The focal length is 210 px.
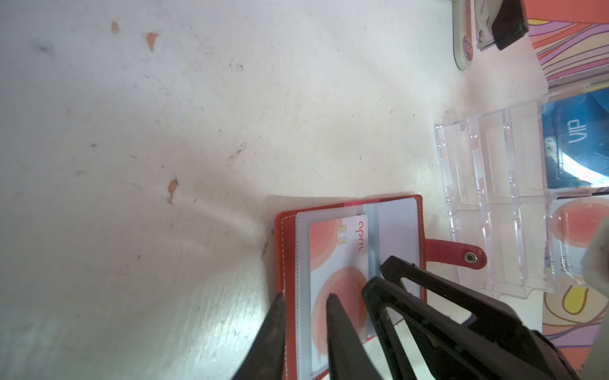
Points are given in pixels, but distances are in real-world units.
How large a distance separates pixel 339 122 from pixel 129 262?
14.0 cm

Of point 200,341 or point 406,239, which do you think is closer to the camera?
point 200,341

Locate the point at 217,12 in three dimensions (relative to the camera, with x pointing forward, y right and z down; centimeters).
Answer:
(11.1, -4.6, -8.5)

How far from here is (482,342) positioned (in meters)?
0.10

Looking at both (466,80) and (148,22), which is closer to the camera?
(148,22)

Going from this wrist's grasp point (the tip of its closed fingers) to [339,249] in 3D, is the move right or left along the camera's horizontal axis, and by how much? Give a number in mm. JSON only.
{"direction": "right", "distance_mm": 22}

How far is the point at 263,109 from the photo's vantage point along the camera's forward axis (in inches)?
4.86

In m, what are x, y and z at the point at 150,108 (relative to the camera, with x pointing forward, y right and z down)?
(0.095, -0.069, -0.033)

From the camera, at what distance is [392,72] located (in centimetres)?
19.2

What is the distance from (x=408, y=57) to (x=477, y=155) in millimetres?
133

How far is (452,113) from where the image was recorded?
25.8cm

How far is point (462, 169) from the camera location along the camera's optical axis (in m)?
0.27

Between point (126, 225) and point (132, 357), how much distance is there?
2.07 inches

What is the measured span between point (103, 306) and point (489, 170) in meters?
0.34

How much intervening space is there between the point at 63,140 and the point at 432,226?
278mm

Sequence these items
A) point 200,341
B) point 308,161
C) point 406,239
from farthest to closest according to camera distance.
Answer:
1. point 406,239
2. point 308,161
3. point 200,341

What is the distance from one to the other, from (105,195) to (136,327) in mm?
54

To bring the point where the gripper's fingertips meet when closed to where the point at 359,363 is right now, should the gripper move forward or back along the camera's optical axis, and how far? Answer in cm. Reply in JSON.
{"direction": "back", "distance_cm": 3.5}

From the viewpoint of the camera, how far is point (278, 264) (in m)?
0.12

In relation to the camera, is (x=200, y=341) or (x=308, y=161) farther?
(x=308, y=161)

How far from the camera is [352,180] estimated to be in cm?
16.1

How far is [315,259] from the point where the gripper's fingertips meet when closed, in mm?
36

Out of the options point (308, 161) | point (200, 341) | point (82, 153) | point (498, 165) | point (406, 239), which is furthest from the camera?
point (498, 165)

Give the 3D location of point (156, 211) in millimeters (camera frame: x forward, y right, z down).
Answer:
(96, -67, 10)

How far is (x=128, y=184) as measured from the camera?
0.09 meters

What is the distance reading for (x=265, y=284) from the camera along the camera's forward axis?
123 mm

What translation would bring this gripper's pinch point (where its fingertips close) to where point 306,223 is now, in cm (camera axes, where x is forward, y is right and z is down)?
(3.1, 0.1, -3.1)
